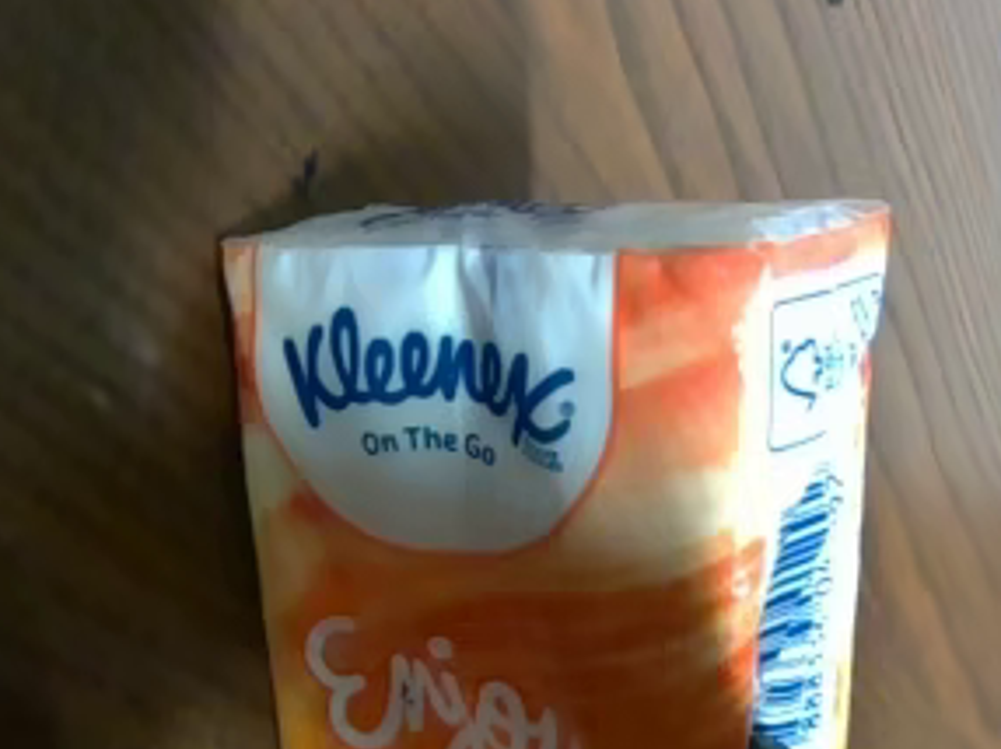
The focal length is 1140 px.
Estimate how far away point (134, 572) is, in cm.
10.3
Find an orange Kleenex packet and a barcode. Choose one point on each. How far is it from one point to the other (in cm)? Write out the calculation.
Orange Kleenex packet: at (551, 383), depth ≈ 8.0 cm
Barcode: at (799, 607), depth ≈ 8.8 cm
Offset across the image ≈ 2.6 cm
Depth offset = 8.8 - 8.0 = 0.8 cm
Total distance = √(offset across the image² + depth offset²) = √(2.6² + 0.8²) = 2.7 cm
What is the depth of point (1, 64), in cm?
8.9
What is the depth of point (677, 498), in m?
0.079
